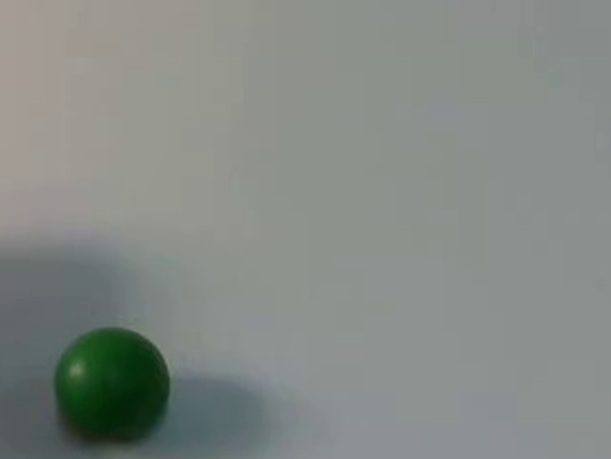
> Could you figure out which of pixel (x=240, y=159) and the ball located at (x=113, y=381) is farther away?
Of the two, pixel (x=240, y=159) and the ball located at (x=113, y=381), the farther is pixel (x=240, y=159).
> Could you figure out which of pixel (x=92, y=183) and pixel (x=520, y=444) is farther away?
Of the two, pixel (x=92, y=183) and pixel (x=520, y=444), the farther is pixel (x=92, y=183).
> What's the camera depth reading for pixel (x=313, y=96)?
Pixel (x=313, y=96) appears at a camera distance of 0.617 meters.
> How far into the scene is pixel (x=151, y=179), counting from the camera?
Relative to the camera, pixel (x=151, y=179) sits at a depth of 0.576 meters.
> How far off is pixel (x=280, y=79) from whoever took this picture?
The distance from the camera to pixel (x=280, y=79) is 0.628 meters.
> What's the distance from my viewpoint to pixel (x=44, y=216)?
From where the picture was taken, pixel (x=44, y=216) is about 0.561 meters away.
